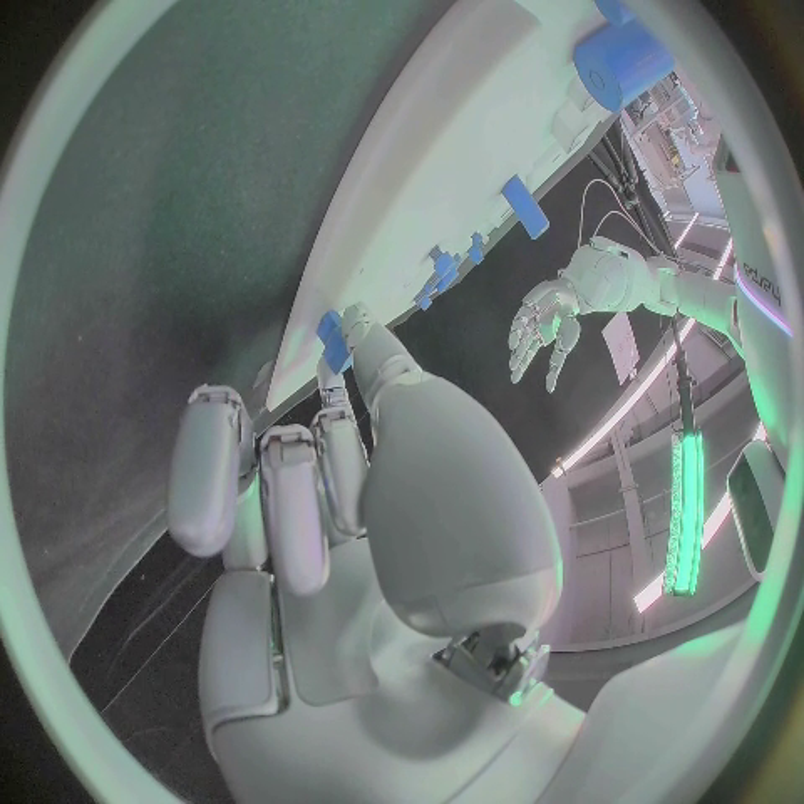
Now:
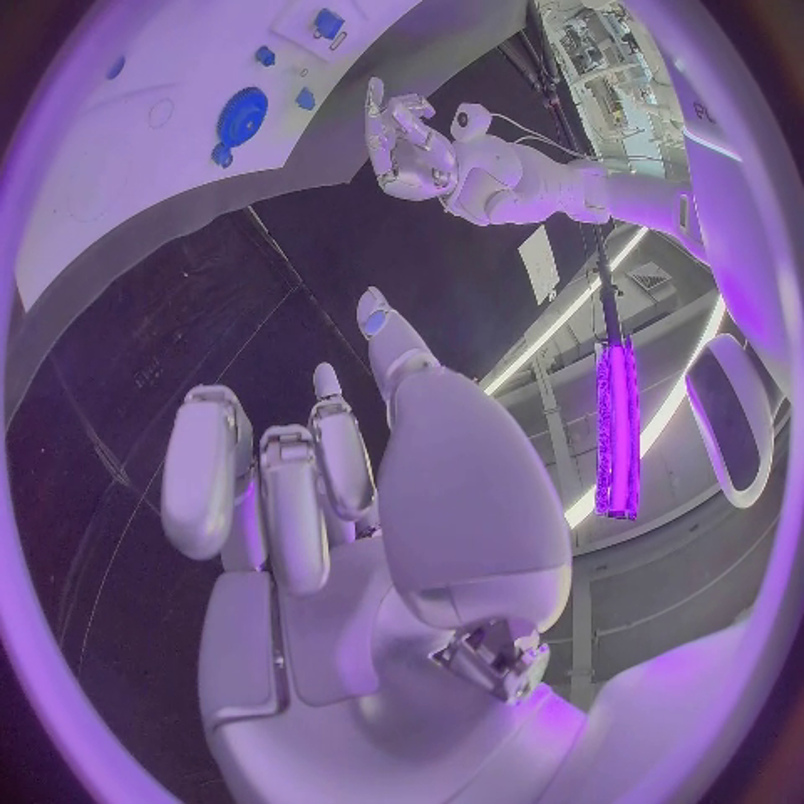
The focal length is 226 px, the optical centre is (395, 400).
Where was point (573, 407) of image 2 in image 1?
[651, 484]
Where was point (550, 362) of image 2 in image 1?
[628, 435]
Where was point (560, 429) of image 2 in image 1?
[636, 508]
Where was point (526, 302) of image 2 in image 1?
[610, 383]
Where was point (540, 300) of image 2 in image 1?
[621, 380]
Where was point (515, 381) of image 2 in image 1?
[592, 453]
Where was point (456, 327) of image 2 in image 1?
[545, 409]
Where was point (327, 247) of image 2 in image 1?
[435, 330]
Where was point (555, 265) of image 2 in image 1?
[635, 344]
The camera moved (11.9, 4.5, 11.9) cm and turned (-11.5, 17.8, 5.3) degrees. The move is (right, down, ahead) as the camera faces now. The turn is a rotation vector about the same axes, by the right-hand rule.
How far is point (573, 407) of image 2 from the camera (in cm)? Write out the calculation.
Same point in image 1: (651, 484)
Lens distortion: too large to triangulate
Depth by eye ≈ 229.2 cm
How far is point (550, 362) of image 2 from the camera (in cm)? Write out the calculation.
Same point in image 1: (628, 435)
Lens distortion: too large to triangulate
Depth by eye ≈ 270.0 cm
